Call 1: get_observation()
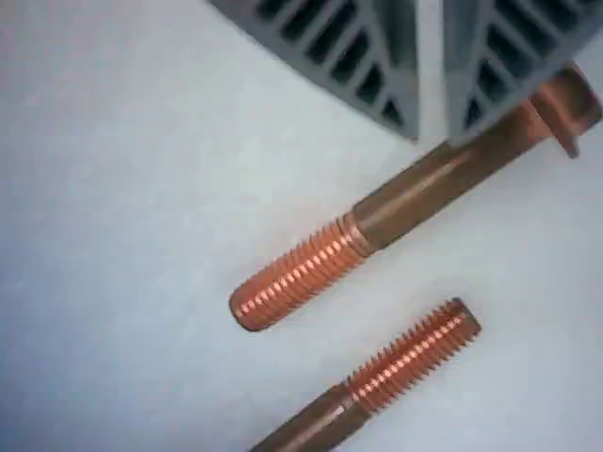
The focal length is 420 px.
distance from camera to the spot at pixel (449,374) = 16.1 centimeters
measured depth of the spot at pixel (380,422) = 15.6 centimeters
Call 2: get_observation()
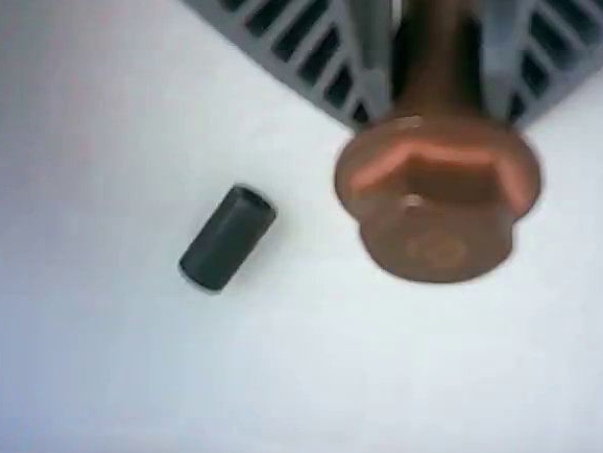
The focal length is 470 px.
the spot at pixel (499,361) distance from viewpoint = 32.5 centimeters
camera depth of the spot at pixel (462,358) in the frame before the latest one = 16.3 centimeters
